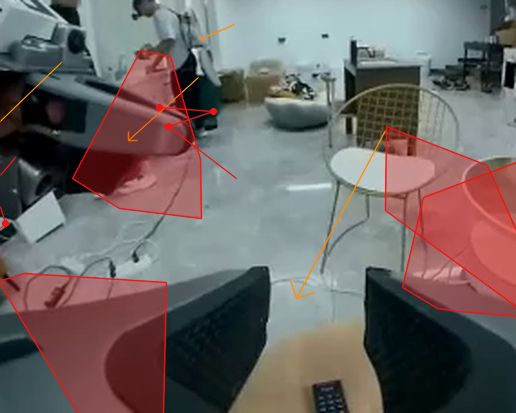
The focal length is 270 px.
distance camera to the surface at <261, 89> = 14 feet
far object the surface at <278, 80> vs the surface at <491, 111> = the surface at <278, 80>
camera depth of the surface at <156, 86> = 8 feet
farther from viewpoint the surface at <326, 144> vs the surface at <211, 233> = the surface at <326, 144>
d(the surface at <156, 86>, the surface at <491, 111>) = 13 feet
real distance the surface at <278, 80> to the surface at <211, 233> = 11 feet
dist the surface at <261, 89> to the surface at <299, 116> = 6 feet
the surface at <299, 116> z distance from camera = 9 feet
